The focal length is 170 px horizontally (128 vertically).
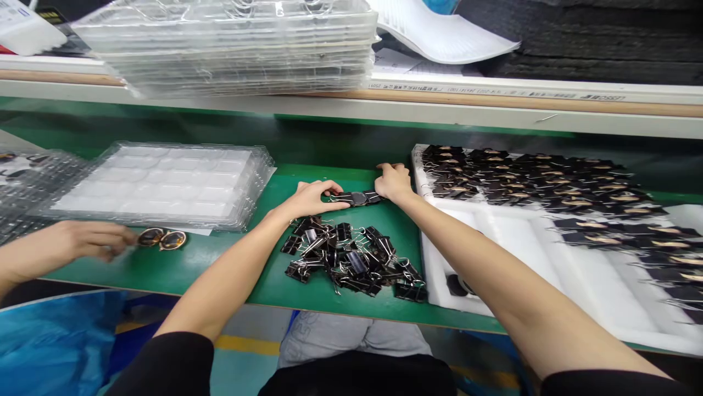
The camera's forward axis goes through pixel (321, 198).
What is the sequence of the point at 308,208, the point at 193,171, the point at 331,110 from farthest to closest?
the point at 193,171 > the point at 308,208 > the point at 331,110

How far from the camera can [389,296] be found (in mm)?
284

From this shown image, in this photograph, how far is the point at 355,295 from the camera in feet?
0.932

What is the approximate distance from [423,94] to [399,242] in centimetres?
31.3

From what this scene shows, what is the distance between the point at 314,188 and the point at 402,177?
19.5 centimetres

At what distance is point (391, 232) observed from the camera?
0.352 metres

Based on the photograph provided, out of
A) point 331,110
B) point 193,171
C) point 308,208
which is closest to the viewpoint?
point 331,110

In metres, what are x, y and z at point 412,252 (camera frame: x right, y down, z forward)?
(0.171, 0.134, 0.325)

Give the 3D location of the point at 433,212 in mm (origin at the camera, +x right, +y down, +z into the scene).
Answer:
(182, 28, 280)

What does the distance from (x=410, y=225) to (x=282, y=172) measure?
33.9cm

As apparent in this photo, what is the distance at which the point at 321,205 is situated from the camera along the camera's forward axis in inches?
13.22

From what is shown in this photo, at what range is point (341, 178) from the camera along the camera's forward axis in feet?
1.470

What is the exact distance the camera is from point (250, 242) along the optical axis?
26.6 centimetres

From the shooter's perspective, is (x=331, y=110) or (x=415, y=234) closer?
(x=331, y=110)

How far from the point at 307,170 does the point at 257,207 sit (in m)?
0.176

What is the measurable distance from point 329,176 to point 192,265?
0.372 meters

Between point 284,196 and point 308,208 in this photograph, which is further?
point 284,196

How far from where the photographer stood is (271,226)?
28.6 cm

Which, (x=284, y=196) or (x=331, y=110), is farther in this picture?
(x=284, y=196)

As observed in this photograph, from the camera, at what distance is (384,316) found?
0.267m

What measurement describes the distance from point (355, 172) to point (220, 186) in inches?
12.63

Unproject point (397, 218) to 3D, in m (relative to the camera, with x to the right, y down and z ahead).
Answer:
(0.163, 0.054, 0.369)

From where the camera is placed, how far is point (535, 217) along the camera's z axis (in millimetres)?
337
